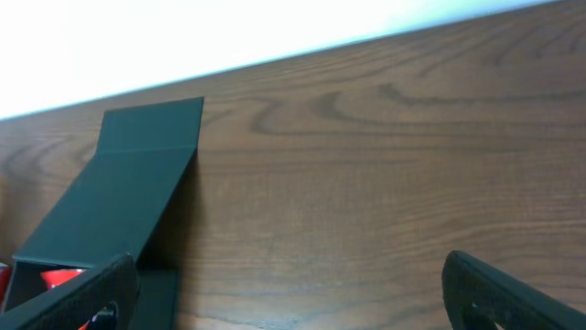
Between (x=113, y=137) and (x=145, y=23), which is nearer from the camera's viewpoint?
(x=145, y=23)

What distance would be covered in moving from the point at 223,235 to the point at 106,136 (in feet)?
0.93

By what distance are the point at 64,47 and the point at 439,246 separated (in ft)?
1.82

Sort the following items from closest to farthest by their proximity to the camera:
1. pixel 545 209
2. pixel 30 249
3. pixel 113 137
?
pixel 545 209 < pixel 30 249 < pixel 113 137

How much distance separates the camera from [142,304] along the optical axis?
0.34m

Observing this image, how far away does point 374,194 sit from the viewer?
1.130 feet

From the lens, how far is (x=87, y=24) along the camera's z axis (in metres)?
0.40

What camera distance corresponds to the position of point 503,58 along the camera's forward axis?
13.22 inches

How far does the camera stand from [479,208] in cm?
30.7

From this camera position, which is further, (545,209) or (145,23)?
(145,23)

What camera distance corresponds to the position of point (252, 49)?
1.445ft

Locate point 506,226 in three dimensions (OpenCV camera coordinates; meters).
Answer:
(0.199, 0.057, 0.296)

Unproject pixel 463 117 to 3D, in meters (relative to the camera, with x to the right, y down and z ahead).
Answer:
(0.179, -0.050, 0.333)

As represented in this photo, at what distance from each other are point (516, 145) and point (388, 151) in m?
0.12

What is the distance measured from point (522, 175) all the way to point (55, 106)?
746 millimetres

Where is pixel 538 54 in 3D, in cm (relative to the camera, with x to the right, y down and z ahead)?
(25.2, -11.3, 32.5)

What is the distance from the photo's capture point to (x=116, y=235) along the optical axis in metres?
0.36

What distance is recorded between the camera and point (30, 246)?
15.58 inches

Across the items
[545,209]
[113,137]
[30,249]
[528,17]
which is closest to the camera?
[545,209]

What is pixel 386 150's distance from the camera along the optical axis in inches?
13.85

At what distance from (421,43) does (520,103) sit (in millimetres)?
124

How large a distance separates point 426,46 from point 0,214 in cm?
74.5

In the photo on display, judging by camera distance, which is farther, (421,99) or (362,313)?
(421,99)
